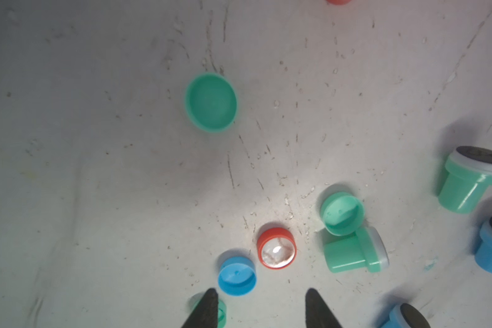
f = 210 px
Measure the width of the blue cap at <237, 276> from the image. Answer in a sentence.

A grasp on the blue cap at <237, 276> requires a jaw opening of about 27 mm.

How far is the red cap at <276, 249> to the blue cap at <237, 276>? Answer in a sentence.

The distance from the red cap at <276, 249> to the blue cap at <237, 276> is 36 mm.

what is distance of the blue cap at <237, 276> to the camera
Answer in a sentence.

From where the picture was taken, the blue cap at <237, 276> is about 148 mm away.

